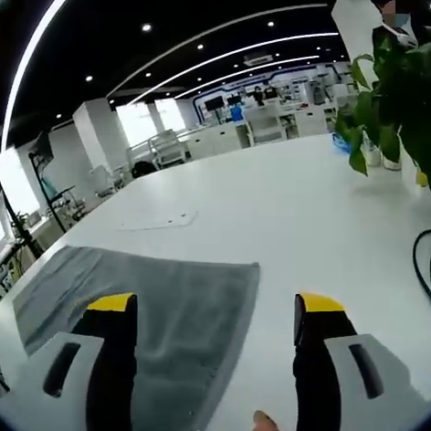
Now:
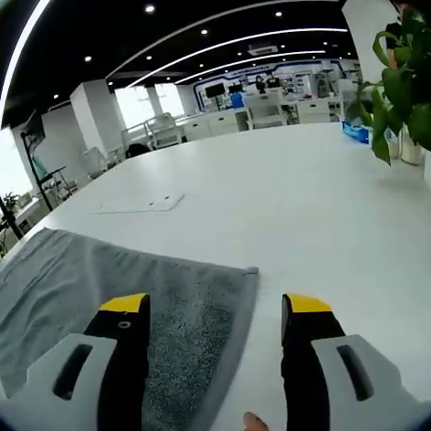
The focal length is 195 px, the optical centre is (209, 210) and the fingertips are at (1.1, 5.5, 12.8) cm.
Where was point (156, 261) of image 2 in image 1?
[176, 265]
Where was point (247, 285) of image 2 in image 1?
[249, 277]
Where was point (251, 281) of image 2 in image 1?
[253, 275]
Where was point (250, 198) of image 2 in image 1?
[251, 212]
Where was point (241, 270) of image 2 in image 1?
[244, 266]
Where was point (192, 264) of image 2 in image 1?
[204, 265]
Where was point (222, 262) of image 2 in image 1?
[229, 262]
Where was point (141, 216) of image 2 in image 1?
[162, 232]
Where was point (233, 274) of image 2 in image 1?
[238, 270]
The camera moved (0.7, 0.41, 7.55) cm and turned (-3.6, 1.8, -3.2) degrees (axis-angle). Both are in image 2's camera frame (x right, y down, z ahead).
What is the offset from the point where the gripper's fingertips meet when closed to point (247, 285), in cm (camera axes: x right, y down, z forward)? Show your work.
Same point in image 1: (249, 277)
Lens distortion: small
With the camera's turn undone = (249, 277) rotated by (3.6, -1.8, 3.2) degrees = (239, 265)
Shift in y = 265 − 285 = -20 px
Pixels from centre = 265 − 210 = 55 px
Depth = (focal length × move down − pixels from centre × move ahead) ÷ shift = (195 × 0.41 − 55 × 7.55) ÷ (-20) = (79.95 − 415.25) ÷ (-20) = -335.3 ÷ (-20) = 16.8 cm
Right of the camera ≈ 3.4 cm
Down from the camera ≈ 6.9 cm
Offset = (right, down, depth) − fingertips = (3.4, 6.9, 16.8) − (1.1, 5.5, 12.8) = (2.3, 1.4, 4.0) cm
Between the fingers? no
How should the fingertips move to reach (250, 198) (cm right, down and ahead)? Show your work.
Same point in image 1: (251, 212)
Lens distortion: small
With the camera's turn undone = (251, 212) rotated by (3.6, -1.8, 3.2) degrees = (245, 202)
Shift in x = 245 − 250 = -5 px, too small to triangulate
Depth by eye ≈ 29.0 cm
Right of the camera = (x − centre x) × depth ÷ focal length = (250 − 209) × 29.0 ÷ 195 = 6.1 cm
Down from the camera = (y − centre y) × depth ÷ focal length = (198 − 210) × 29.0 ÷ 195 = -1.8 cm
Offset = (right, down, depth) − fingertips = (6.1, -1.8, 29.0) − (1.1, 5.5, 12.8) = (5.0, -7.3, 16.2) cm
Between the fingers? no
